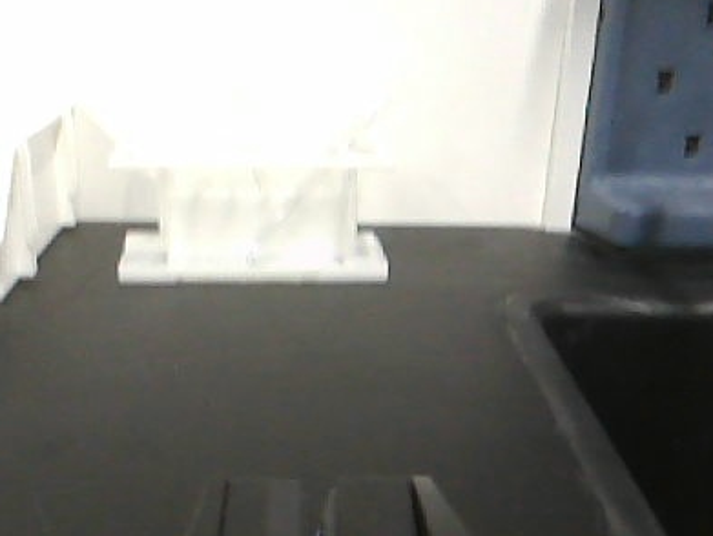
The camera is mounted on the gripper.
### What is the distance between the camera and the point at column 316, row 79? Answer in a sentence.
It's about 83.6 cm away.

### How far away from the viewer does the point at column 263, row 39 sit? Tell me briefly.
About 81.9 cm from the camera.

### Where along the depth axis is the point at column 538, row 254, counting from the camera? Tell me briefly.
Somewhere near 81.1 cm.

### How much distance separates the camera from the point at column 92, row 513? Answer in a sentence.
It's 43.1 cm away.

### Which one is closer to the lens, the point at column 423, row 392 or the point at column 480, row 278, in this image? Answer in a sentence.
That's the point at column 423, row 392.

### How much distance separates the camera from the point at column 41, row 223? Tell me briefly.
76.3 cm or so.

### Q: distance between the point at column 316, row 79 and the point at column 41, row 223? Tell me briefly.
27.7 cm or so.

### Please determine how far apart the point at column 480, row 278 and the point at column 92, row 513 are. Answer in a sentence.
They're about 40.9 cm apart.

